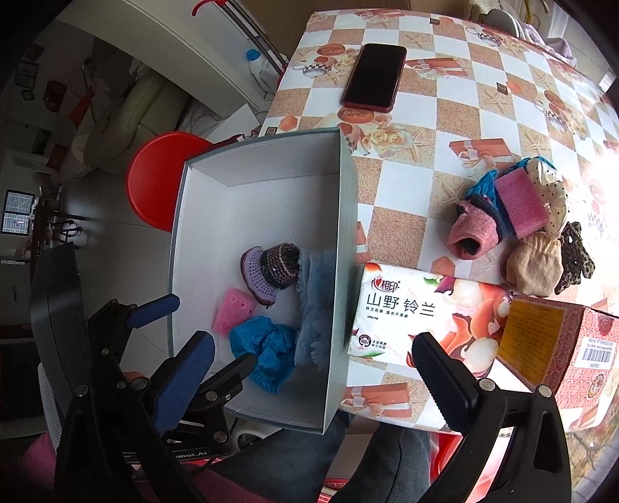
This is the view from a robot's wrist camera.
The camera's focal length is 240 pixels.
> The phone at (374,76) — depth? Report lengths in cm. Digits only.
26.9
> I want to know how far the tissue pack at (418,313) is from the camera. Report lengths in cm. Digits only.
19.4
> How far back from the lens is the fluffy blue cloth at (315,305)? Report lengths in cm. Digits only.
24.4
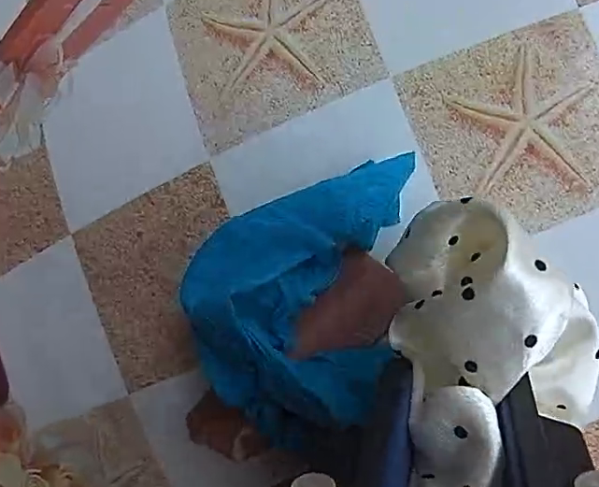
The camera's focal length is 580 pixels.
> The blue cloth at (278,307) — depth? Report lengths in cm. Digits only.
16.1
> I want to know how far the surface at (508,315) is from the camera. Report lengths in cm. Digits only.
10.3
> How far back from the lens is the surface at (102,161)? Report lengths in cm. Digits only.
20.6
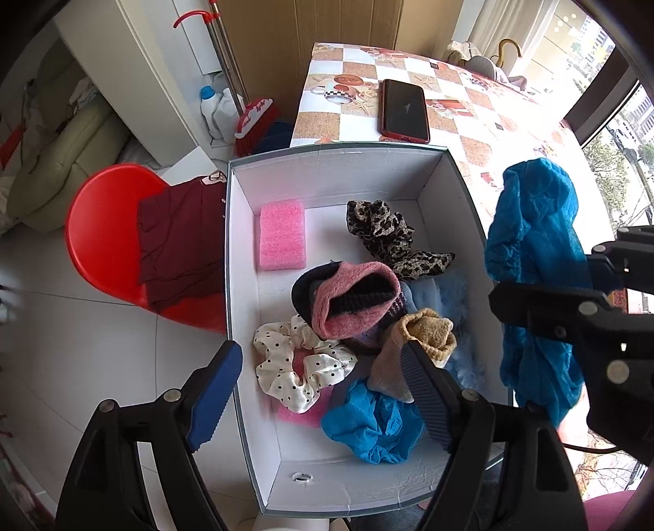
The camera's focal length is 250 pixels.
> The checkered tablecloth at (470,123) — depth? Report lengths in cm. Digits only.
32.8
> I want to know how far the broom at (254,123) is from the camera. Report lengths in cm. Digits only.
77.0
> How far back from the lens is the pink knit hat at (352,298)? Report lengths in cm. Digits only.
16.0
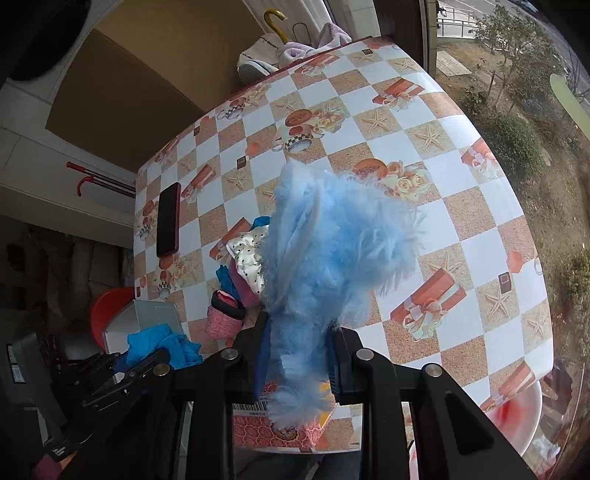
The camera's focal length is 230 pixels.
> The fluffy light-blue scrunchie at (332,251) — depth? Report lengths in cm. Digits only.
8.5
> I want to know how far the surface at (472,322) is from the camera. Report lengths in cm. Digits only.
21.7
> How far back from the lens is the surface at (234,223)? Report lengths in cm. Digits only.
37.3
